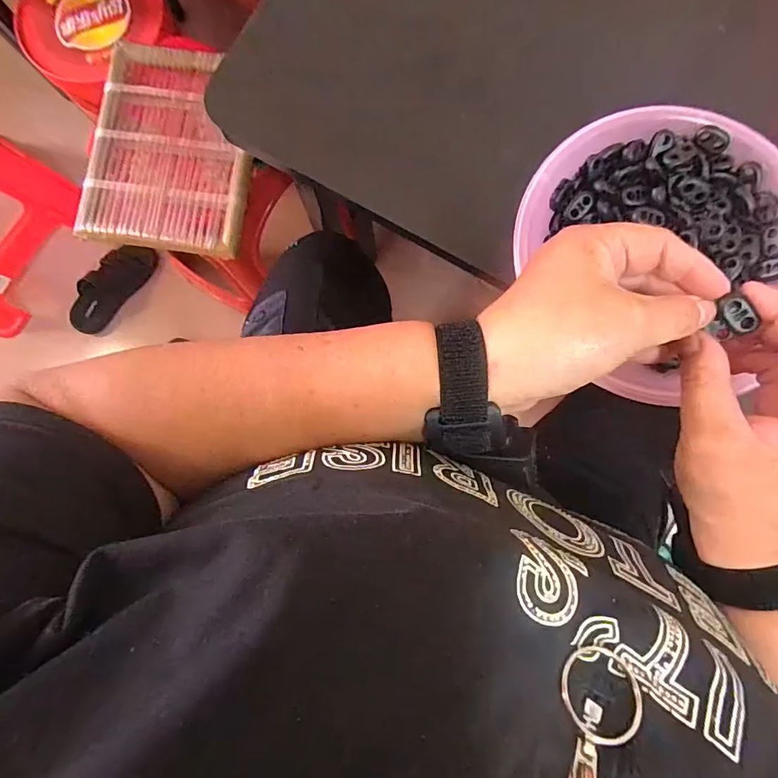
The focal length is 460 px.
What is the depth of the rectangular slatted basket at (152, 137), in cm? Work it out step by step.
Edge pixels: (188, 51), (155, 249)
True size ≈ 29.0 cm
Size in the image = √((188 - 155)² + (249 - 51)²) = 201 px
Depth = focal length · true size / size in the image = 460 · 29.0 / 201 = 66.4 cm
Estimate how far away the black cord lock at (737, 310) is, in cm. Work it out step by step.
Edge pixels: (730, 291), (751, 333)
True size ≈ 2.3 cm
Size in the image = √((751 - 730)² + (333 - 291)²) = 47 px
Depth = focal length · true size / size in the image = 460 · 2.3 / 47 = 22.5 cm
